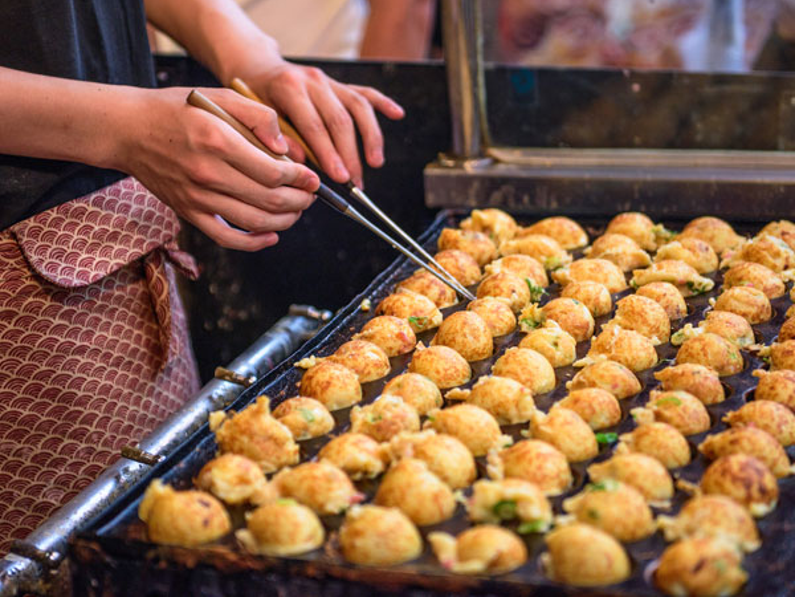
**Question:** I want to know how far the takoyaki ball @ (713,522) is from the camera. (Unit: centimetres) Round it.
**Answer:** Approximately 73 centimetres.

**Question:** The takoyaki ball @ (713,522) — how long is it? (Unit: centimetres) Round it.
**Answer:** Approximately 4 centimetres.

